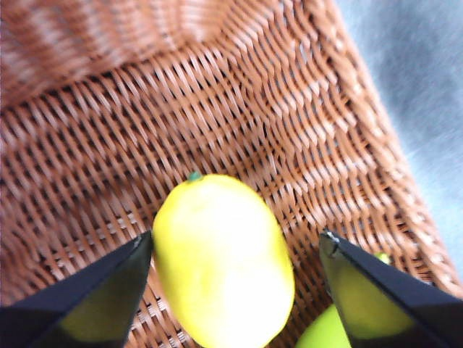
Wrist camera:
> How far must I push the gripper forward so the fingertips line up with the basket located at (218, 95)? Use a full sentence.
The basket located at (218, 95) lies ahead of the gripper tips, along the gripper axis, by 7.3 centimetres.
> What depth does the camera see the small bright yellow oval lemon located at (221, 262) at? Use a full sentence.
Measured from the camera, the small bright yellow oval lemon located at (221, 262) is 12.1 centimetres away.
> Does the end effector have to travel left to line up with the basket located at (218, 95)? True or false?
True.
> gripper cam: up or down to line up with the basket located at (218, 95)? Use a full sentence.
As shown by the wrist cam, the gripper reaches the basket located at (218, 95) in aim by moving up.
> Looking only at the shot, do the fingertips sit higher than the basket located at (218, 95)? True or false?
False.
